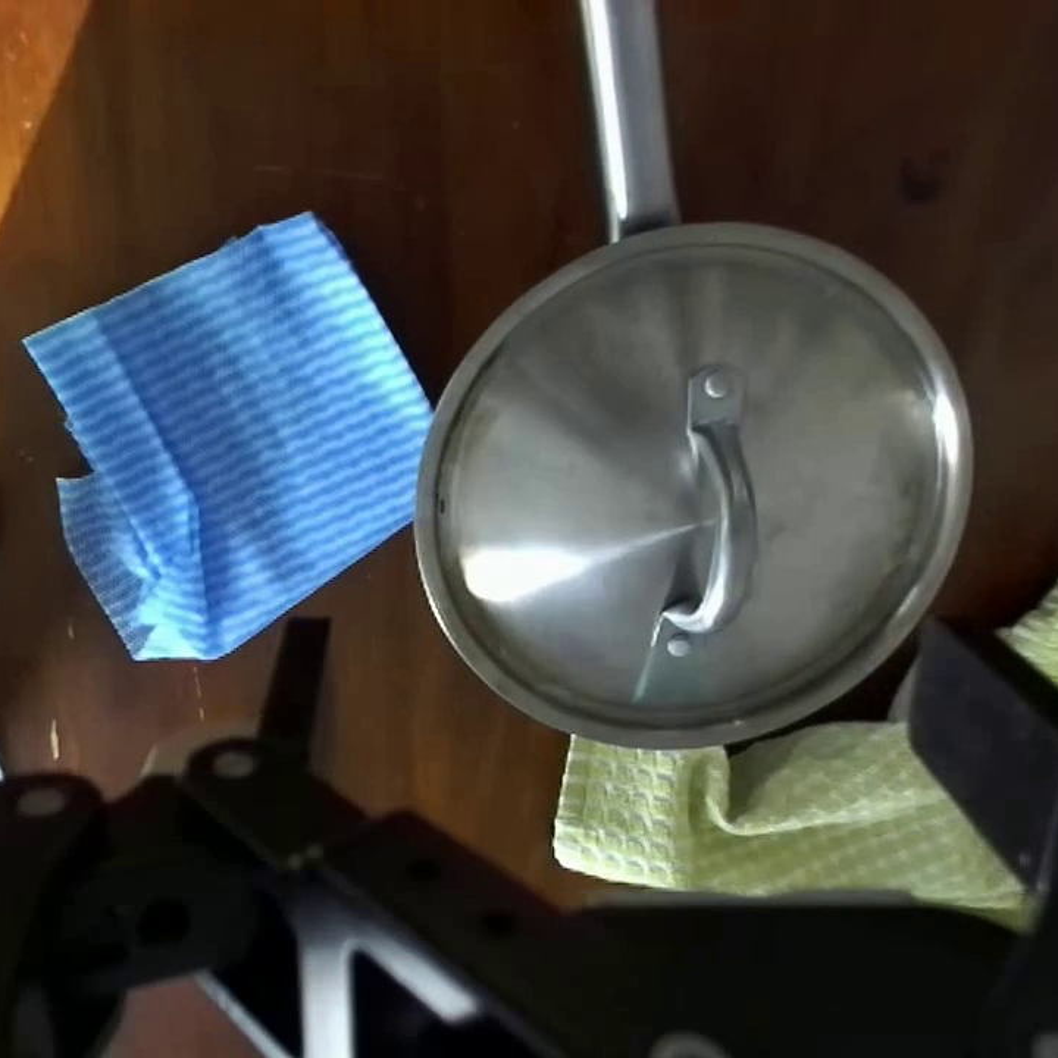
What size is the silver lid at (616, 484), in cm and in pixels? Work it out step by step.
True span: about 18.9 cm
Edge pixels: (420, 484), (967, 484)
Span in the image = 967 - 420 = 547 px
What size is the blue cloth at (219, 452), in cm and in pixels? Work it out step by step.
True span: about 16.0 cm
Edge pixels: (64, 526), (408, 362)
Span in the image = sqrt((408 - 64)^2 + (526 - 362)^2) = 381 px
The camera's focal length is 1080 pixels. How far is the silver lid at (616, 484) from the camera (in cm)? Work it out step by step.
Distance from the camera = focal length * true span / span in the image = 1080 * 18.9 / 547 = 37.3 cm
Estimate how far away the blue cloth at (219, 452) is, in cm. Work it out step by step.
Distance from the camera = focal length * true span / span in the image = 1080 * 16.0 / 381 = 45.4 cm
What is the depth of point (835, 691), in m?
0.398
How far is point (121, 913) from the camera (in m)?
0.110
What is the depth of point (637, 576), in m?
0.382
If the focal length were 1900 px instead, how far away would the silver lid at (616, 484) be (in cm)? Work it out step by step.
Distance from the camera = focal length * true span / span in the image = 1900 * 18.9 / 547 = 65.6 cm
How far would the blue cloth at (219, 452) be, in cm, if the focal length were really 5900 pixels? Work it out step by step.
Distance from the camera = focal length * true span / span in the image = 5900 * 16.0 / 381 = 247.8 cm
